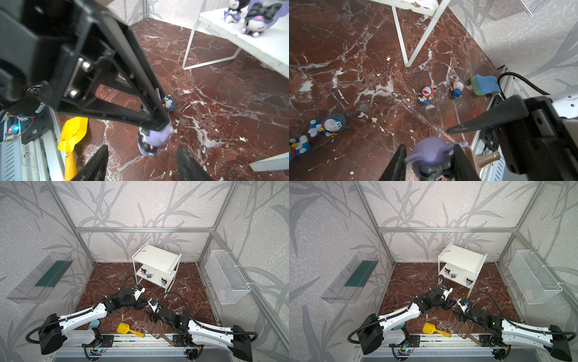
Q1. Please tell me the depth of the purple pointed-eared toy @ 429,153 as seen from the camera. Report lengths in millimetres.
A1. The depth is 86mm.

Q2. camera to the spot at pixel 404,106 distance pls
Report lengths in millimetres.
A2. Somewhere near 268mm.

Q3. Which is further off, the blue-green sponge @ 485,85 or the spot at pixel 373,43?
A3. The blue-green sponge @ 485,85 is further.

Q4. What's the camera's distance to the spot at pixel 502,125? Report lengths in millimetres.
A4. Depth: 147mm.

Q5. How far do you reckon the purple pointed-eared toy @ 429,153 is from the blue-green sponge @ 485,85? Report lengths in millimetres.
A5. The distance is about 367mm.

